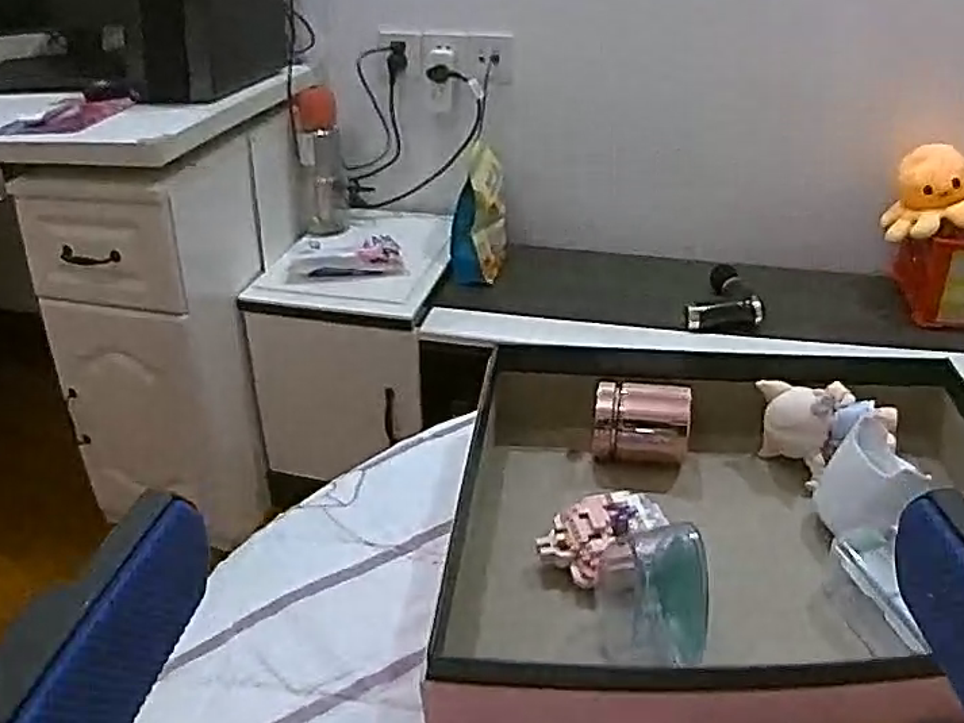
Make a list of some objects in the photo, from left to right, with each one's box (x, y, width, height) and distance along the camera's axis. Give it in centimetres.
- white power adapter: [423, 36, 37, 78]; 146.9 cm
- pink toy block figure: [537, 491, 131, 100]; 37.5 cm
- pink metallic cylinder: [591, 381, 101, 84]; 44.5 cm
- white plush toy: [757, 380, 141, 102]; 43.9 cm
- white cup: [813, 416, 119, 118]; 37.9 cm

